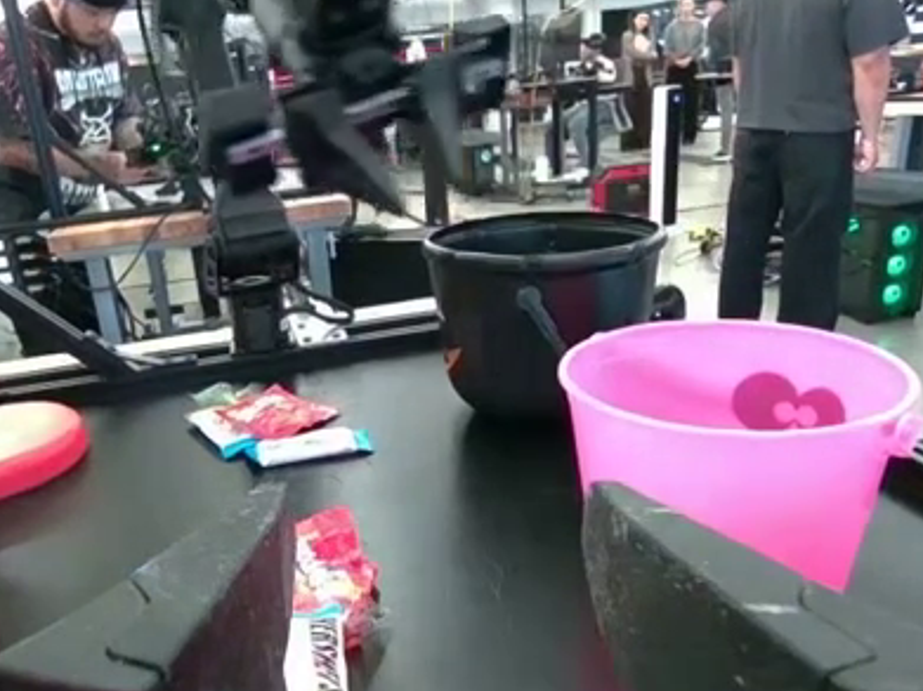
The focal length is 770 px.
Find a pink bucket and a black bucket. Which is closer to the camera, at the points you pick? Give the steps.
Pink bucket: pixel (737, 380), depth ≈ 40.6 cm
Black bucket: pixel (544, 274), depth ≈ 49.7 cm
Comparison: 40.6 < 49.7
Answer: pink bucket
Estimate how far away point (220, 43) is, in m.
0.696
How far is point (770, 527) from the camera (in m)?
0.302
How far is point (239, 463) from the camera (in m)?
0.570
